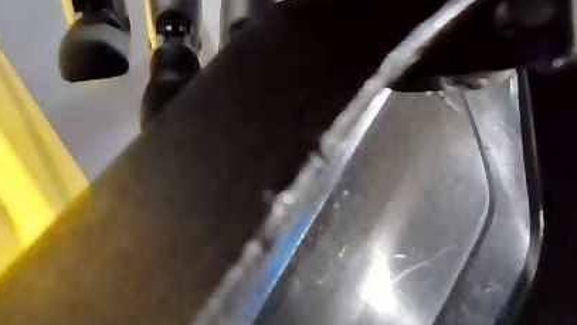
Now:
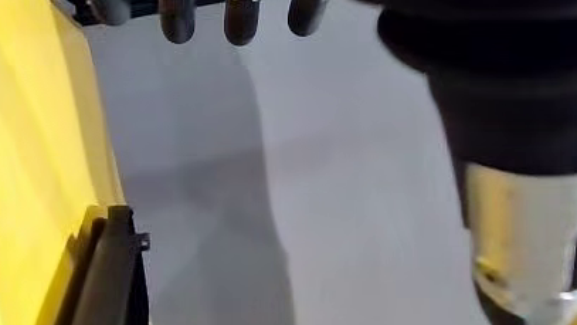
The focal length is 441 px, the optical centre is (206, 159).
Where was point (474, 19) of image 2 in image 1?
on the gripper
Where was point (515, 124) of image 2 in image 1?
on the gripper
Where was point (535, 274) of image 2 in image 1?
moved
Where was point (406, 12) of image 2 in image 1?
on the gripper
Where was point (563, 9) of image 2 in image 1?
on the gripper
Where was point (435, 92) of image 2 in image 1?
on the gripper
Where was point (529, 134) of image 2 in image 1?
on the gripper
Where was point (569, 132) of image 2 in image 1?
on the gripper
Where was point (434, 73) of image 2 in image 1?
on the gripper
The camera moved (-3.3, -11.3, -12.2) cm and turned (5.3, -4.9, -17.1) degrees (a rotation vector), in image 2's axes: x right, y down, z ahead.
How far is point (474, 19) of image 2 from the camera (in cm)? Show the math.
In image 1: it moves with the camera, so can't triangulate
Estimated depth ≈ 5.1 cm
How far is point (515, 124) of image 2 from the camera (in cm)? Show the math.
In image 1: it moves with the camera, so can't triangulate
Estimated depth ≈ 5.7 cm
